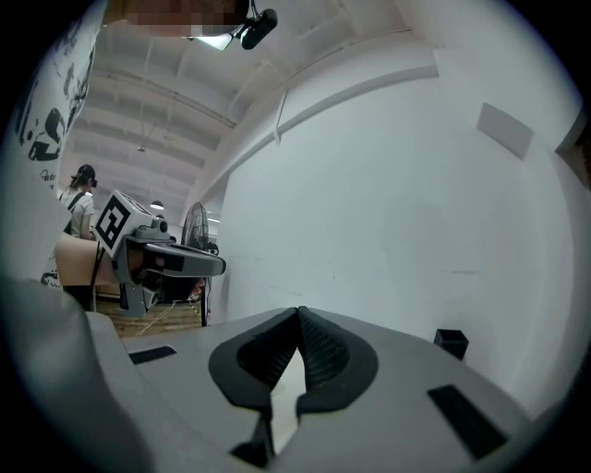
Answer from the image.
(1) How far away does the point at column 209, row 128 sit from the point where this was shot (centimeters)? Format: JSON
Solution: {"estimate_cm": 270.8}
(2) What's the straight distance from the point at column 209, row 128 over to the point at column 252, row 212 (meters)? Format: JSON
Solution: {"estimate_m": 3.511}
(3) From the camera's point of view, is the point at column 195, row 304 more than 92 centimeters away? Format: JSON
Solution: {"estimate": true}
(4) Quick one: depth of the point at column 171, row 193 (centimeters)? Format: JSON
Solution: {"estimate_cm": 401.7}
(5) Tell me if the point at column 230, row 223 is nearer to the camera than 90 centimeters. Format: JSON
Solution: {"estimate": false}
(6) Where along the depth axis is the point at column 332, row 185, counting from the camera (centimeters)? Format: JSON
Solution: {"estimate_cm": 70.5}
